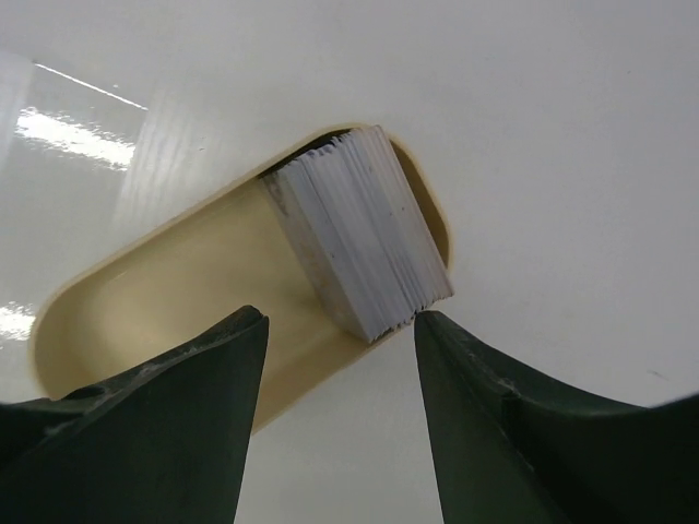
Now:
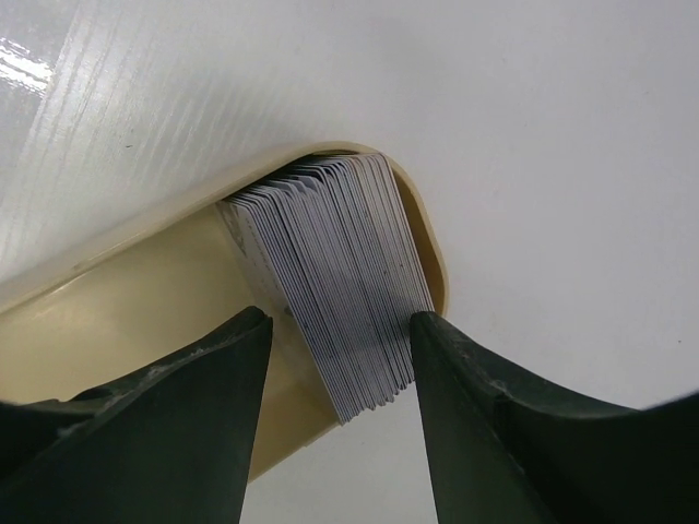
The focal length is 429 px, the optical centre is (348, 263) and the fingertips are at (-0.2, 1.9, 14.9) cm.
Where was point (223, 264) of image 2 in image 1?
[270, 228]
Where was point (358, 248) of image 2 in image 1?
[369, 198]
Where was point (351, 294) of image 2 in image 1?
[369, 238]
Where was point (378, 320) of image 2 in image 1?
[391, 256]
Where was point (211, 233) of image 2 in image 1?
[259, 202]
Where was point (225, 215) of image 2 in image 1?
[270, 186]
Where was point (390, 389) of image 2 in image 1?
[407, 313]
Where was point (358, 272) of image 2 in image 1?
[372, 219]
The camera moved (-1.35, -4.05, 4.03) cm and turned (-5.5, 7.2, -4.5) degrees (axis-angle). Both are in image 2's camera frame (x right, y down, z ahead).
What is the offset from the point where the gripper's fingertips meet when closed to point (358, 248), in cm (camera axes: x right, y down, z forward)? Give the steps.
Match in image 1: (369, 198)
Lens distortion: small
With the camera's turn undone = (369, 198) rotated by (5.5, -7.2, 4.5) degrees = (322, 155)
Disparity in y = 155 - 248 = -93 px
Pixels from centre = 155 - 263 = -108 px
Depth = (focal length * move down - pixels from centre * move ahead) / disparity = (429 * (-4.05) - (-108) * 4.03) / (-93) = (-1737.45 - (-435.24)) / (-93) = -1302.21 / (-93) = 14.0 cm
Right of the camera = (x - centre x) * depth / focal length = (358 - 348) * 14.0 / 429 = 0.3 cm
Down from the camera = (y - centre y) * depth / focal length = (248 - 263) * 14.0 / 429 = -0.5 cm
From the fingertips = (right, down, depth) - fingertips = (0.3, -0.5, 14.0) - (-0.2, 1.9, 14.9) = (0.5, -2.4, -0.9) cm
Between the fingers? no
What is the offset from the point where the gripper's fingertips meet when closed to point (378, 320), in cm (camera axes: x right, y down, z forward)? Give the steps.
Match in image 1: (391, 256)
Lens distortion: small
With the camera's turn undone = (391, 256) rotated by (5.5, -7.2, 4.5) degrees = (339, 216)
Disparity in y = 216 - 320 = -104 px
Pixels from centre = 216 - 263 = -47 px
Depth = (focal length * move down - pixels from centre * move ahead) / disparity = (429 * (-4.05) - (-47) * 4.03) / (-104) = (-1737.45 - (-189.41)) / (-104) = -1548.04 / (-104) = 14.9 cm
Right of the camera = (x - centre x) * depth / focal length = (378 - 348) * 14.9 / 429 = 1.0 cm
Down from the camera = (y - centre y) * depth / focal length = (320 - 263) * 14.9 / 429 = 2.0 cm
From the fingertips = (right, down, depth) - fingertips = (1.0, 2.0, 14.9) - (-0.2, 1.9, 14.9) = (1.2, 0.1, 0.0) cm
Between the fingers? yes
